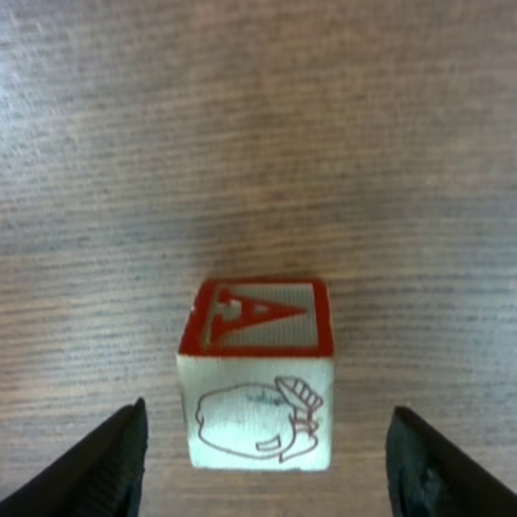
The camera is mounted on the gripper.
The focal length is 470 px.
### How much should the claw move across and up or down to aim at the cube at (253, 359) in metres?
0.00 left, 0.02 up

